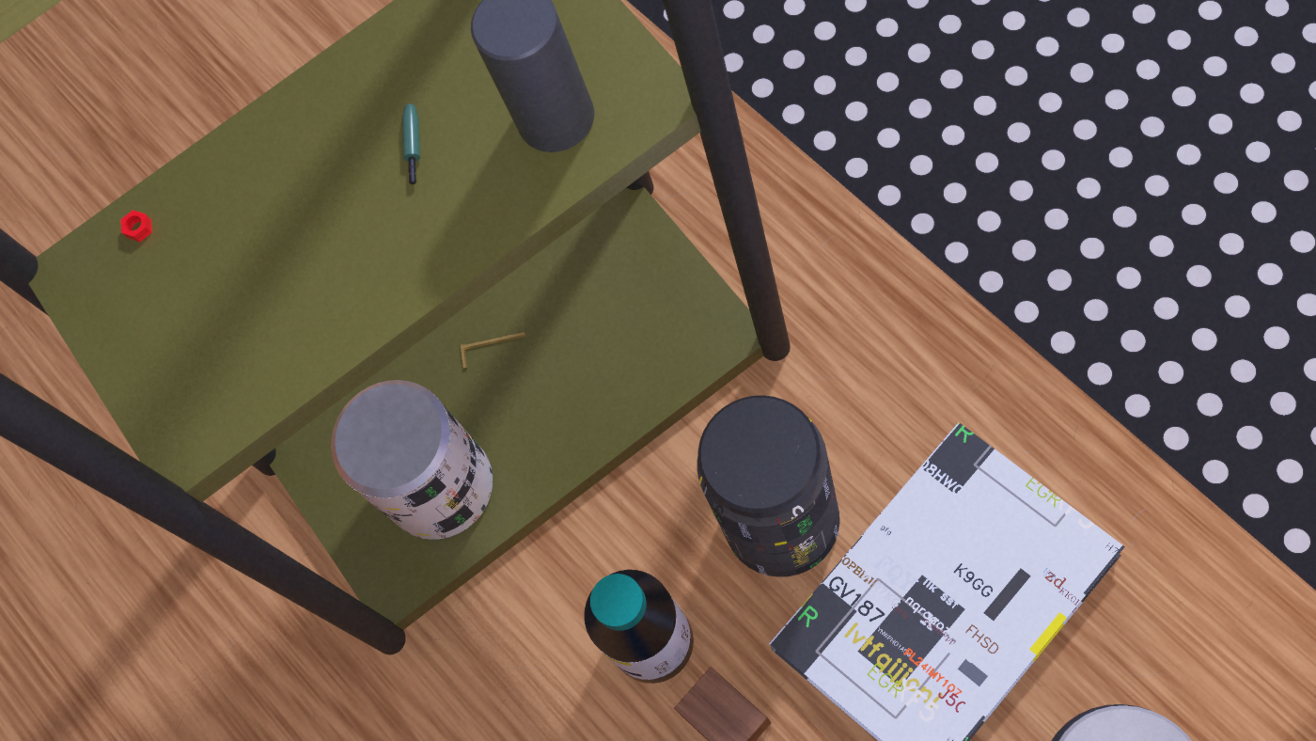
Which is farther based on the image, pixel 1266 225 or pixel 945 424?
pixel 1266 225

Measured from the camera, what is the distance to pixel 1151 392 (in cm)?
165.7

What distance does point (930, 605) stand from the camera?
98.0cm

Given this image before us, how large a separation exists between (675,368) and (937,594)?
0.227 metres

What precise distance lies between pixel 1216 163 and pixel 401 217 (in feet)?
3.963

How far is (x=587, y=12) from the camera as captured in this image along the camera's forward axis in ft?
2.627

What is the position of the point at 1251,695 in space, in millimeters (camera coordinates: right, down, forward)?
(352, 193, 955)

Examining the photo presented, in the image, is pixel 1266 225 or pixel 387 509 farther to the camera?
pixel 1266 225

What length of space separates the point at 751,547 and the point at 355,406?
25.3 centimetres

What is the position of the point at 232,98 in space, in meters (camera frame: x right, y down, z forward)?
(-0.322, -0.206, 1.218)

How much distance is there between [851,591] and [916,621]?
0.144 feet

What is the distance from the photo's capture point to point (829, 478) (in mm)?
925

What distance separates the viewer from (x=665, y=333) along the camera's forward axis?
1.075m

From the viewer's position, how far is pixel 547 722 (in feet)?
3.333

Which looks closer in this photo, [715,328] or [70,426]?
[70,426]

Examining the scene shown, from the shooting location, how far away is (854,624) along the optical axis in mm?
984

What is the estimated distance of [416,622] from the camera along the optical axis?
3.453 feet
